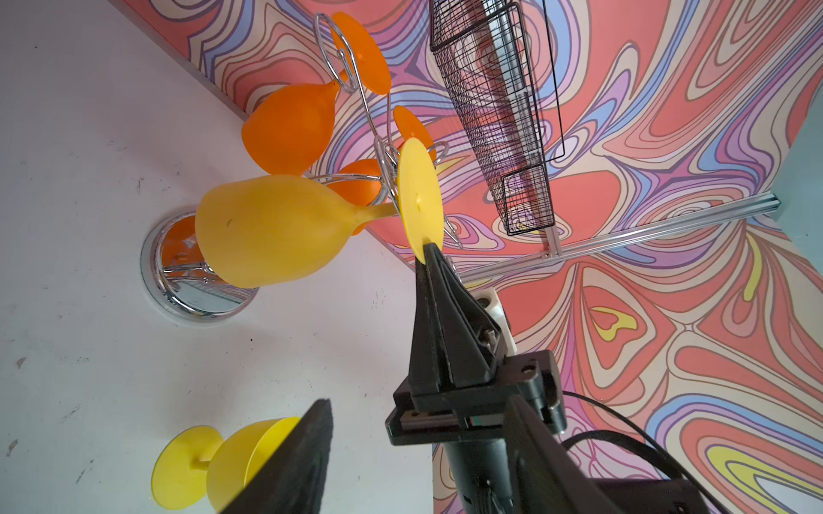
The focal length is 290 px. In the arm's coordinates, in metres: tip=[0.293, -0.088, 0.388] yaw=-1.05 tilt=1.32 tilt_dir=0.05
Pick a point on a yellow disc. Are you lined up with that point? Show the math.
Yellow disc: pixel (418, 186)
Where the gripper would land, going straight down: (19, 445)
Offset right in the image: about 0.020 m
Offset up in the image: about 0.121 m
Image right, in the arm's axes = (cos(yaw), sin(yaw)) = (cos(-1.05), sin(-1.05)) = (0.498, -0.867)
Image up, in the arm's axes = (-sin(yaw), cos(yaw)) = (0.867, 0.498)
Move = offset right * image right + offset up * image up = 0.020 * (0.498, -0.867) + 0.121 * (0.867, 0.498) = (0.115, 0.043) m
New position = tip + move = (0.293, -0.088) + (0.115, 0.043) = (0.408, -0.045) m
Length of the move = sqrt(0.115^2 + 0.043^2) = 0.123 m
Lined up (within 0.02 m)? 0.123 >= 0.02, so no
